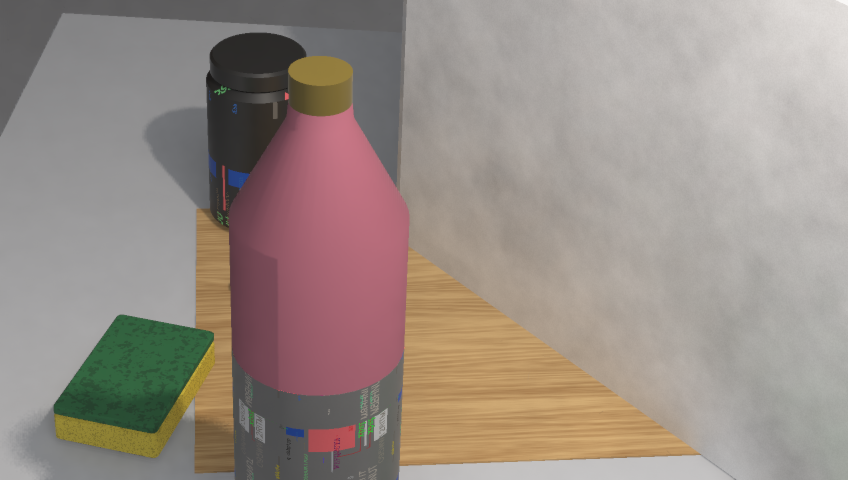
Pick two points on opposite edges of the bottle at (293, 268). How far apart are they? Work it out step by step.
Physical size ≈ 8.5 cm
Edges: (230, 268), (406, 268)
Size in the image = 406 - 230 = 176 px
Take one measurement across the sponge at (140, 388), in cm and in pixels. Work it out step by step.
Physical size ≈ 7.2 cm
Edges: (88, 356), (183, 414)
Size in the image = sqrt((183 - 88)^2 + (414 - 356)^2) = 111 px
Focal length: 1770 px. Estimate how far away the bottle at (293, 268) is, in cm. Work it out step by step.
Distance = focal length * physical size / size in the image = 1770 * 8.5 / 176 = 85.5 cm
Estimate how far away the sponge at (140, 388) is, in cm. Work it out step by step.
Distance = focal length * physical size / size in the image = 1770 * 7.2 / 111 = 114.8 cm
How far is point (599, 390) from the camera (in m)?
1.13
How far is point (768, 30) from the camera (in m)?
0.93
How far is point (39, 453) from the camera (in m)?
1.06
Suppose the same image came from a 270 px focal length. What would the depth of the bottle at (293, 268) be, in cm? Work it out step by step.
Distance = focal length * physical size / size in the image = 270 * 8.5 / 176 = 13.0 cm
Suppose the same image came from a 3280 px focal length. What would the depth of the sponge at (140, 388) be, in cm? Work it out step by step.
Distance = focal length * physical size / size in the image = 3280 * 7.2 / 111 = 212.8 cm
